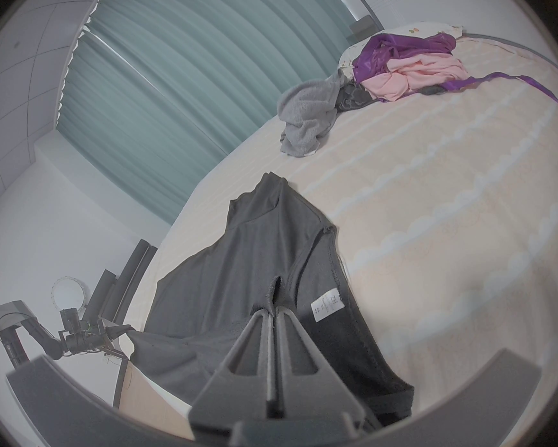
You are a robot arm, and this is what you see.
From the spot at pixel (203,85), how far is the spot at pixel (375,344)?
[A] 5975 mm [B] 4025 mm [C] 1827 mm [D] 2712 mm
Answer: C
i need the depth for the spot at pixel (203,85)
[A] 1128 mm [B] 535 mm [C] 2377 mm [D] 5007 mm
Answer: A
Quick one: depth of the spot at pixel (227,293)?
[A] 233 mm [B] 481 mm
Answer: A
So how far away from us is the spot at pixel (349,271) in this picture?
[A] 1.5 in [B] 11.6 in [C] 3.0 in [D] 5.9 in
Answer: D
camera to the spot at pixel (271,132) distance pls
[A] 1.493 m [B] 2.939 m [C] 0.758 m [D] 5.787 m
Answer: C
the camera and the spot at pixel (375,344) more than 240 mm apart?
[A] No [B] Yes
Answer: A
